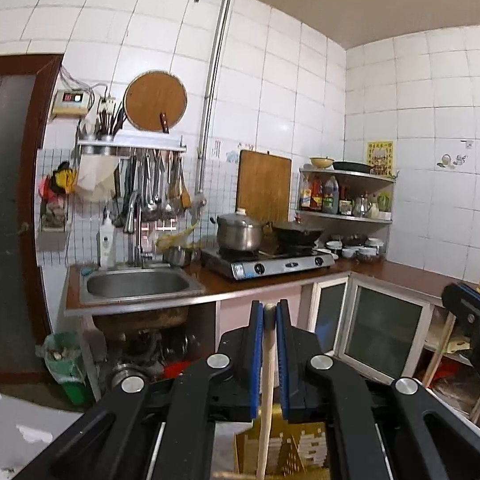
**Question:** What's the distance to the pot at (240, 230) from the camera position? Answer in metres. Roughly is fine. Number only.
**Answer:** 1.32

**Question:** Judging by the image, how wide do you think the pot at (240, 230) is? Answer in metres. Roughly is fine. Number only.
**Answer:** 0.25

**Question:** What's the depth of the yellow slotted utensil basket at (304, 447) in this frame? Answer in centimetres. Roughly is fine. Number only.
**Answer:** 29

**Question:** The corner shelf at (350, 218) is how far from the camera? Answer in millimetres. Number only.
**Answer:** 1867

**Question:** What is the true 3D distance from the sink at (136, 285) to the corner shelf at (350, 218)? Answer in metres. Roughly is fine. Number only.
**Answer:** 1.44

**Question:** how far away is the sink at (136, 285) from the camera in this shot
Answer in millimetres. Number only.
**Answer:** 1056

